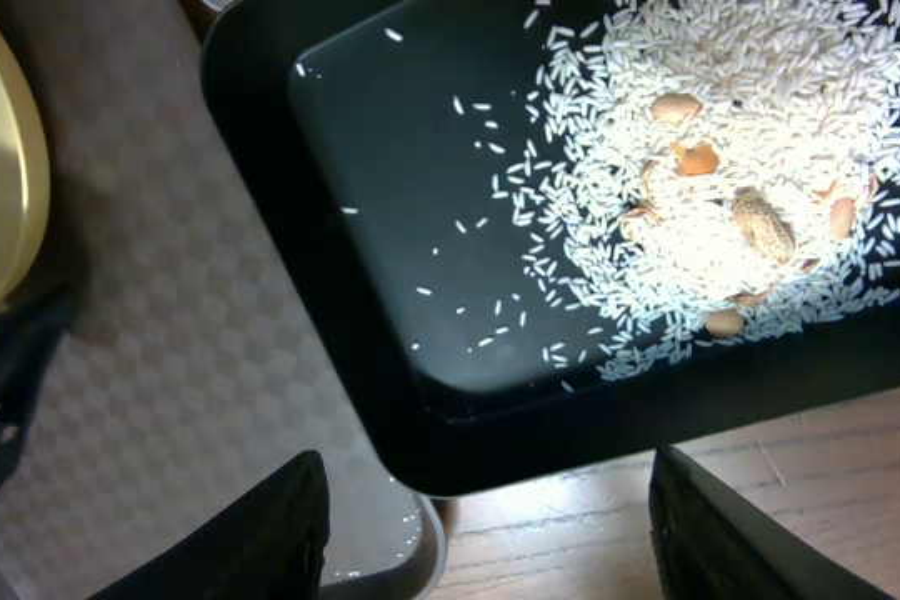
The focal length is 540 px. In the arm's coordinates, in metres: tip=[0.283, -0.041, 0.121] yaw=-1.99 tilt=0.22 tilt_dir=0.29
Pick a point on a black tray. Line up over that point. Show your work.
Black tray: at (477, 425)
Where the gripper would land: (527, 300)
Error right in the image ≈ -0.021 m
Error up in the image ≈ -0.059 m
Image right, in the arm's axes = (cos(yaw), sin(yaw)) = (cos(-1.99), sin(-1.99)) = (-0.407, -0.913)
Image up, in the arm's axes = (-sin(yaw), cos(yaw)) = (0.913, -0.407)
Move = error right × image right + error up × image up = -0.021 × (-0.407, -0.913) + (-0.059) × (0.913, -0.407) = (-0.045, 0.043) m
Goal = tip + move = (0.283, -0.041) + (-0.045, 0.043) = (0.238, 0.002) m
Distance to move = √((-0.045)² + 0.043²) = 0.062 m
Already lined up (within 0.02 m)? 0.062 ≥ 0.02, so no
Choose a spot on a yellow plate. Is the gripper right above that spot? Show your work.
Yellow plate: at (0, 164)
Where the gripper would land: (527, 300)
Error right in the image ≈ -0.239 m
Error up in the image ≈ 0.053 m
Image right, in the arm's axes = (cos(yaw), sin(yaw)) = (cos(-1.99), sin(-1.99)) = (-0.407, -0.913)
Image up, in the arm's axes = (-sin(yaw), cos(yaw)) = (0.913, -0.407)
Move = error right × image right + error up × image up = -0.239 × (-0.407, -0.913) + 0.053 × (0.913, -0.407) = (0.146, 0.197) m
Goal = tip + move = (0.283, -0.041) + (0.146, 0.197) = (0.429, 0.156) m
Distance to move = √(0.146² + 0.197²) = 0.245 m
Lined up (within 0.02 m)? 0.245 ≥ 0.02, so no
